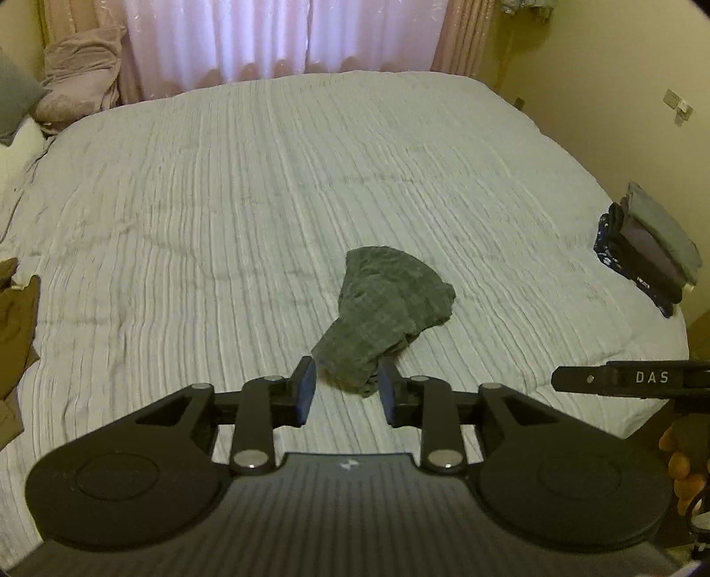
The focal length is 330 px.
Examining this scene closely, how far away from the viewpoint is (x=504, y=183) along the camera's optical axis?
823mm

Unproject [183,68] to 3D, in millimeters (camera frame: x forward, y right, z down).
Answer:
(1303, -876, -1117)

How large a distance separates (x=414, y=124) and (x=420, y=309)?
2.316 ft

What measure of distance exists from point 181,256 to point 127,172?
0.400m

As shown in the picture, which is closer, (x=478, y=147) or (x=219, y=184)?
(x=219, y=184)

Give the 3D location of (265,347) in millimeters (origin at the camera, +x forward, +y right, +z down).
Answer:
(494, -133, 100)

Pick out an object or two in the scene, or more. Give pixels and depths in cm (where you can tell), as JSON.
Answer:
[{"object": "brown garment", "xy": [13, 329]}, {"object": "pale ribbed bedspread", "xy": [221, 199], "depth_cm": 69.3}, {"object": "crumpled dark grey garment", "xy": [386, 310]}]

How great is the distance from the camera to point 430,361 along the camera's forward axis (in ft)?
1.640

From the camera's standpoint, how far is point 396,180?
2.550ft

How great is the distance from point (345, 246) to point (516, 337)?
1.201 feet

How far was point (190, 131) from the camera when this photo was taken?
86.1 centimetres

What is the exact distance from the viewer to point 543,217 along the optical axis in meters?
0.758

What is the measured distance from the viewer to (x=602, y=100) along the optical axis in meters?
1.257

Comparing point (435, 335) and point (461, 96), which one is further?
point (461, 96)

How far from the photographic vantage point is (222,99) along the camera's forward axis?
3.305ft

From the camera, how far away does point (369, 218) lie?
0.689 m

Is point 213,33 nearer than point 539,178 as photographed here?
No

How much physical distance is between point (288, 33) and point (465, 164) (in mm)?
1275
